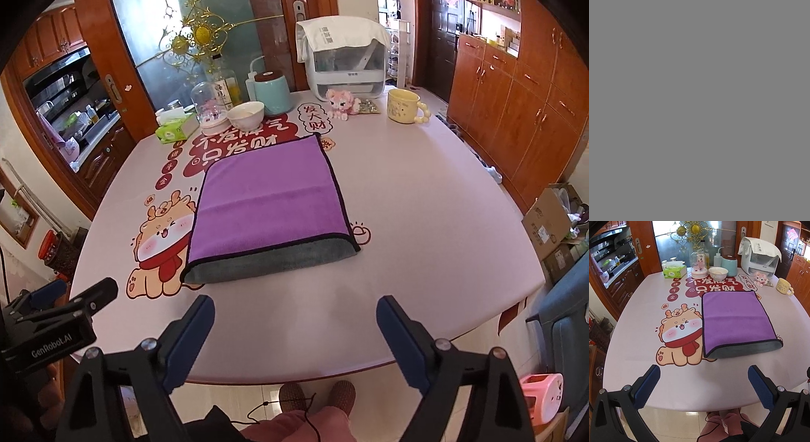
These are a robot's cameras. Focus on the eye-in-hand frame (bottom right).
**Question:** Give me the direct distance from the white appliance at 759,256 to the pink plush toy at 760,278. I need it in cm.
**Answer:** around 18.3 cm

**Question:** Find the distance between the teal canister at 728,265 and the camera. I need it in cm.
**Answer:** around 52.8 cm

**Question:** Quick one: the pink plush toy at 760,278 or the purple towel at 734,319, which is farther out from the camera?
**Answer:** the pink plush toy

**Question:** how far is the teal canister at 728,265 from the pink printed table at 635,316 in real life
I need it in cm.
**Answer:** around 59.5 cm

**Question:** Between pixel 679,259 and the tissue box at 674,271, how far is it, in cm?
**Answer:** around 22.7 cm

